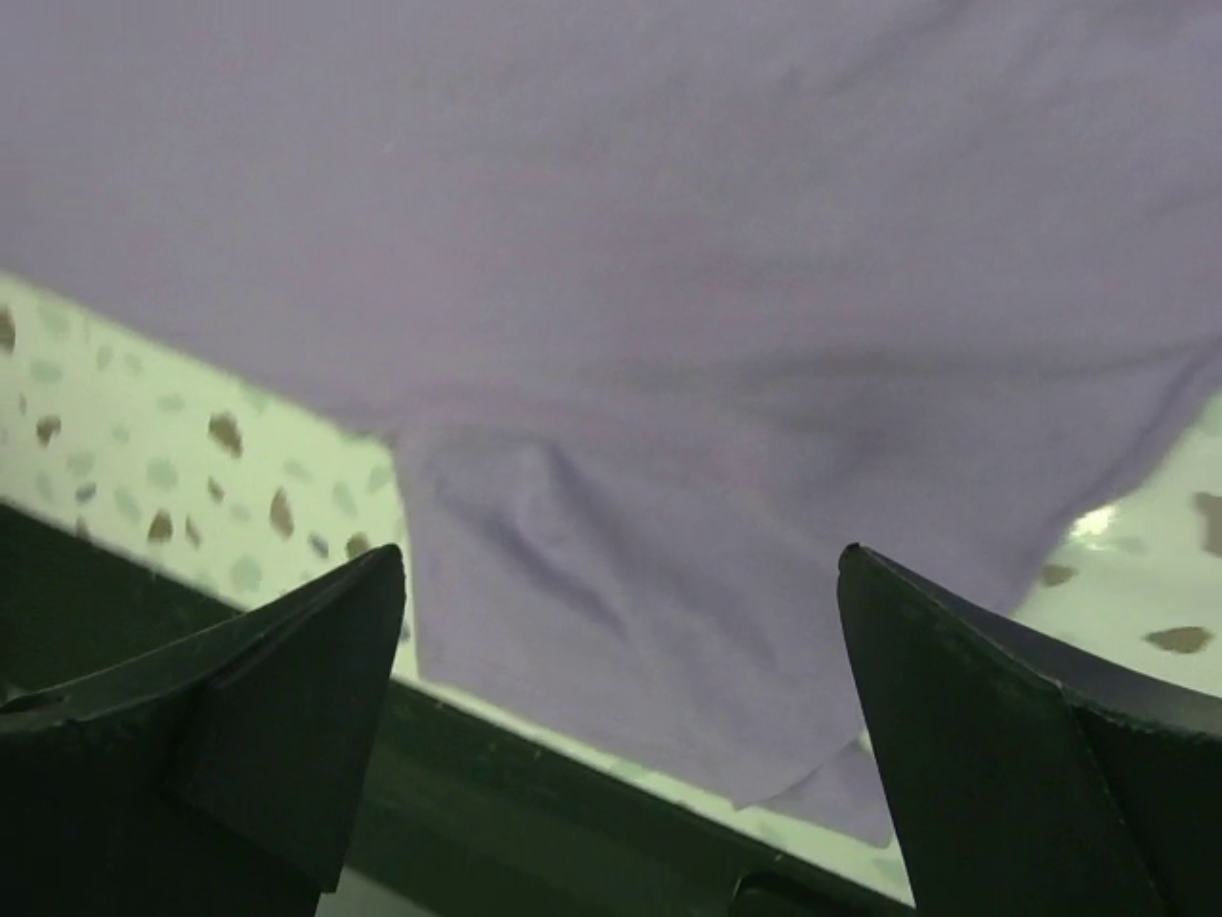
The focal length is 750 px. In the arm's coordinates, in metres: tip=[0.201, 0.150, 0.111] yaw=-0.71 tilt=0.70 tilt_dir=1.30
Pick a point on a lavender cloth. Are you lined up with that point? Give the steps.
Lavender cloth: pixel (707, 295)
Going straight down, the gripper lands at: (728, 452)
Offset right in the image ≈ -0.008 m
Offset up in the image ≈ 0.050 m
Image right, in the arm's axes = (cos(yaw), sin(yaw)) = (cos(-0.71), sin(-0.71)) = (0.758, -0.652)
Image up, in the arm's axes = (-sin(yaw), cos(yaw)) = (0.652, 0.758)
Move = offset right * image right + offset up * image up = -0.008 * (0.758, -0.652) + 0.050 * (0.652, 0.758) = (0.027, 0.043) m
Goal = tip + move = (0.201, 0.150) + (0.027, 0.043) = (0.228, 0.193) m
Length of the move = sqrt(0.027^2 + 0.043^2) = 0.051 m
Lined up (within 0.02 m)? 0.051 >= 0.02, so no
